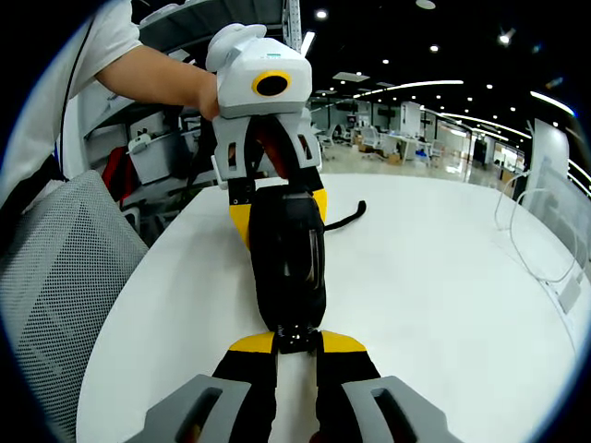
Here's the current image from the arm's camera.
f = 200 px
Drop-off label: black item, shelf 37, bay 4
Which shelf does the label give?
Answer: The label gives shelf 37.
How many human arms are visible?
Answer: One human arm is visible.
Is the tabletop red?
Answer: No, it's white.
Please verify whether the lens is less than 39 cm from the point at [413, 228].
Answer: yes
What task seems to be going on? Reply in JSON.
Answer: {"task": "gripping a black object on a white table with two grippers"}
